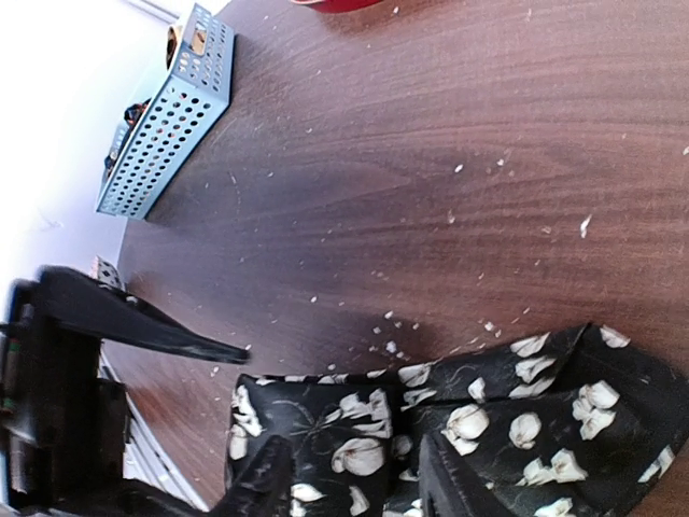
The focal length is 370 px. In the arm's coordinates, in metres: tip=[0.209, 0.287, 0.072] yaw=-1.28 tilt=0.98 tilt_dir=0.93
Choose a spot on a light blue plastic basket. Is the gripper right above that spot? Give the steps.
Light blue plastic basket: at (192, 99)
Going straight down, the gripper lands at: (446, 426)
Gap right in the image ≈ -0.238 m
Gap up in the image ≈ 0.298 m
Image right, in the arm's axes = (cos(yaw), sin(yaw)) = (cos(-1.28), sin(-1.28)) = (0.287, -0.958)
Image up, in the arm's axes = (-sin(yaw), cos(yaw)) = (0.958, 0.287)
Move = gap right × image right + gap up × image up = -0.238 × (0.287, -0.958) + 0.298 × (0.958, 0.287) = (0.217, 0.314) m
Goal = tip + move = (0.209, 0.287) + (0.217, 0.314) = (0.426, 0.601) m
Distance to move = √(0.217² + 0.314²) = 0.382 m
Lined up (within 0.02 m)? 0.382 ≥ 0.02, so no
